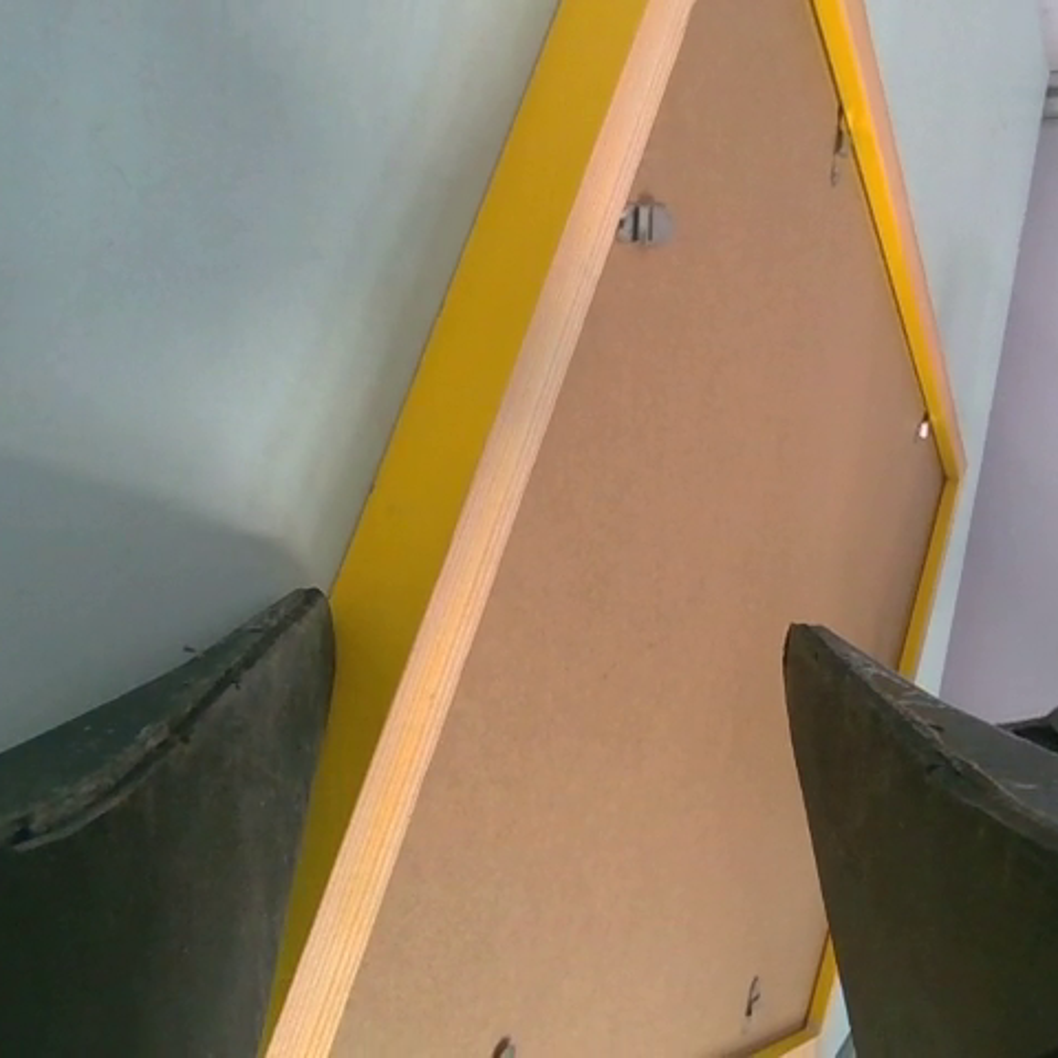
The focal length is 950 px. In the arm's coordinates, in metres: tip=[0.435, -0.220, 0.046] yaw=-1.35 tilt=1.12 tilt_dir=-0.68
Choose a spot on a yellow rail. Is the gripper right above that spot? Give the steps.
Yellow rail: pixel (448, 486)
Where the gripper would land: (487, 628)
Error right in the image ≈ -0.002 m
Error up in the image ≈ 0.024 m
Image right, in the arm's axes = (cos(yaw), sin(yaw)) = (cos(-1.35), sin(-1.35)) = (0.219, -0.976)
Image up, in the arm's axes = (-sin(yaw), cos(yaw)) = (0.976, 0.219)
Move = error right × image right + error up × image up = -0.002 × (0.219, -0.976) + 0.024 × (0.976, 0.219) = (0.023, 0.007) m
New position = tip + move = (0.435, -0.220) + (0.023, 0.007) = (0.458, -0.213) m
Length of the move = √(0.023² + 0.007²) = 0.024 m
Lined up (within 0.02 m)? 0.024 ≥ 0.02, so no
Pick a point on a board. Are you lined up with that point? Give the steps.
Board: pixel (713, 552)
Where the gripper would land: (487, 628)
Error right in the image ≈ 0.120 m
Error up in the image ≈ -0.021 m (as if seen from straight overhead; perspective puts the point's pixel above the landing spot)
Image right, in the arm's axes = (cos(yaw), sin(yaw)) = (cos(-1.35), sin(-1.35)) = (0.219, -0.976)
Image up, in the arm's axes = (-sin(yaw), cos(yaw)) = (0.976, 0.219)
Move = error right × image right + error up × image up = 0.120 × (0.219, -0.976) + (-0.021) × (0.976, 0.219) = (0.006, -0.122) m
New position = tip + move = (0.435, -0.220) + (0.006, -0.122) = (0.441, -0.342) m
Length of the move = √(0.006² + (-0.122)²) = 0.122 m
Lined up (within 0.02 m)? 0.122 ≥ 0.02, so no
